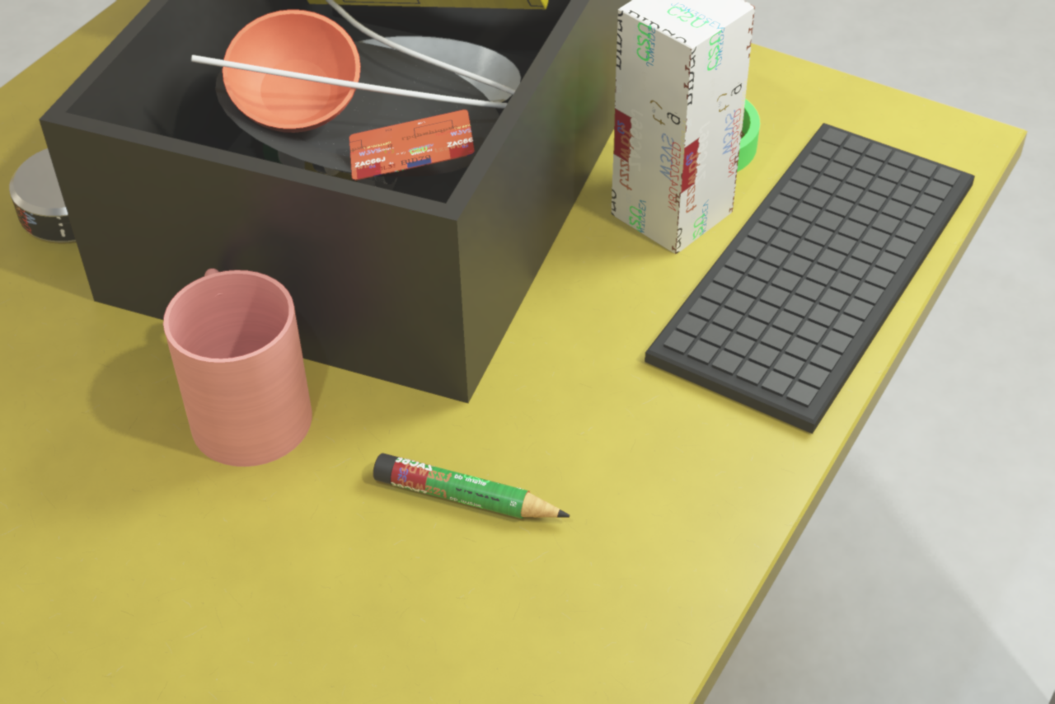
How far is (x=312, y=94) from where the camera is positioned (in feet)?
3.742

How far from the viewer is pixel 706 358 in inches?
42.74

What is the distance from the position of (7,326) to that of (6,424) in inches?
3.86

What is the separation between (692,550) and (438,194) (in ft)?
1.269

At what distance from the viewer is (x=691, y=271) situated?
3.839ft

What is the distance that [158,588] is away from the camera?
97.9cm

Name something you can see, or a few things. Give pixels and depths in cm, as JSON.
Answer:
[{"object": "mug", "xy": [246, 389], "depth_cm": 99.3}, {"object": "bowl", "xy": [294, 53], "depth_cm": 114.9}]

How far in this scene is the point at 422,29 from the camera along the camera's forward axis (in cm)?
137.3

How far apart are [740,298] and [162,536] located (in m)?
0.437

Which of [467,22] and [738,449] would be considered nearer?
[738,449]

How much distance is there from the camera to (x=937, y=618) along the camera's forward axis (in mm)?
1865

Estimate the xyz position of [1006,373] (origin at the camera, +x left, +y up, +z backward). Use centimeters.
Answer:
(-65.8, -3.0, -213.6)

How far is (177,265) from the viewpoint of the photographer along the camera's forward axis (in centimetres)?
109.0

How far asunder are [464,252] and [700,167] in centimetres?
23.6

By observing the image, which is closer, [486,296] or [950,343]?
[486,296]

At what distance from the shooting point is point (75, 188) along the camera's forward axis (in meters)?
1.071

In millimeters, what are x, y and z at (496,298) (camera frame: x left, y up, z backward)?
(22, 37, -1084)

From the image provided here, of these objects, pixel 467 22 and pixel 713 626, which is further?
pixel 467 22
